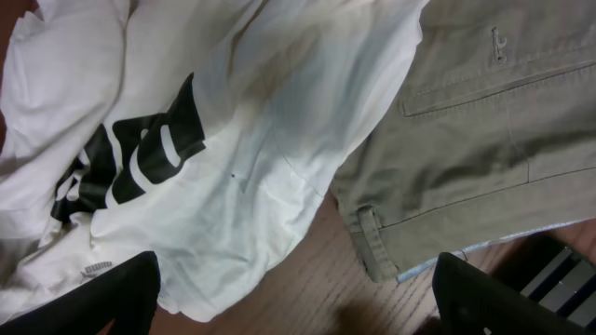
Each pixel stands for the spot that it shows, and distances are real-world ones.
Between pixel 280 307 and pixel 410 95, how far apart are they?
0.19m

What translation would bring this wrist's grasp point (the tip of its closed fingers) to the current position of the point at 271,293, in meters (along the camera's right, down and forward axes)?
(-0.019, 0.066, 0.144)

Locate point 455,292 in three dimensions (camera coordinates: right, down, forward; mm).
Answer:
(45, 35, 83)

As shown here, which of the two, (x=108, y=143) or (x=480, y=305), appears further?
(x=108, y=143)

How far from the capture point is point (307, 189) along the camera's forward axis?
8.07 inches

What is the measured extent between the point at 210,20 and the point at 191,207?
0.472 ft

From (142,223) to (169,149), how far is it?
0.249 ft

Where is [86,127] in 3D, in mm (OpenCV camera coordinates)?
(-155, -28, 223)

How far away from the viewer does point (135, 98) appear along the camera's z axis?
23.7 cm

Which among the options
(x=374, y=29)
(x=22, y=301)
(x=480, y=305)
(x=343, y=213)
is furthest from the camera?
(x=22, y=301)

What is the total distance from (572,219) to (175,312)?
0.30 m

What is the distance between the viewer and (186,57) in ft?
0.76

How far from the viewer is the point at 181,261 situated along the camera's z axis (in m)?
0.24

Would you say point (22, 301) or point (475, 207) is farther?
point (22, 301)

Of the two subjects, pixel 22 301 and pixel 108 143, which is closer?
pixel 108 143

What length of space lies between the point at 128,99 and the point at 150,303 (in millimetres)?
196

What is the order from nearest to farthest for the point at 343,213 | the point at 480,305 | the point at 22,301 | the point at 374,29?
1. the point at 480,305
2. the point at 374,29
3. the point at 343,213
4. the point at 22,301

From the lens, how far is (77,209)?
0.25 m

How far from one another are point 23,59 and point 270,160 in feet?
0.61

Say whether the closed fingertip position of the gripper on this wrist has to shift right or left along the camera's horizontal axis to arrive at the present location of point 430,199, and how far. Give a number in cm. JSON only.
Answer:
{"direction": "right", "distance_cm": 9.3}

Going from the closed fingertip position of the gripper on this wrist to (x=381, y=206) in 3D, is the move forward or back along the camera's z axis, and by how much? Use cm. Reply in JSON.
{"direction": "forward", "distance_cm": 12.9}

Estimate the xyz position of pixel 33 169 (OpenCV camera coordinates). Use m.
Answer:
(-0.199, 0.003, 0.228)

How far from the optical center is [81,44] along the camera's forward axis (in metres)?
0.21

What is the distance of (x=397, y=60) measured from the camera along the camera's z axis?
0.19 metres

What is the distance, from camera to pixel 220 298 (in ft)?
0.77

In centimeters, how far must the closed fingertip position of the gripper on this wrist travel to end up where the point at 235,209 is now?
13.5

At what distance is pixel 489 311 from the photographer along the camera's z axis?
70mm
